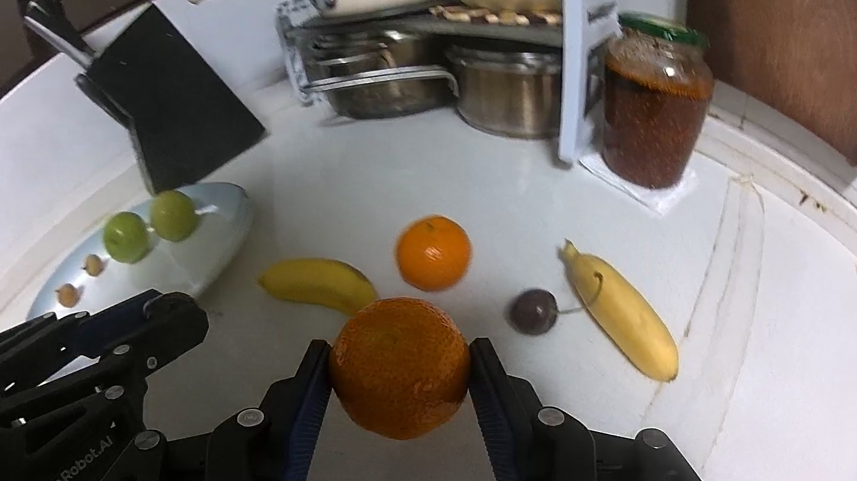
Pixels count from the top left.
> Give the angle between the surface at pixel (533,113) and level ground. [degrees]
88°
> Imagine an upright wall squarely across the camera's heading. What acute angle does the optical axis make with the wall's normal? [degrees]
43°
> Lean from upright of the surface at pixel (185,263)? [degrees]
88°
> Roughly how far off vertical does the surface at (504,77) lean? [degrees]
12°
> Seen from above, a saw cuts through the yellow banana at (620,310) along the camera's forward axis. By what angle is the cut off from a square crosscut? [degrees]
64°
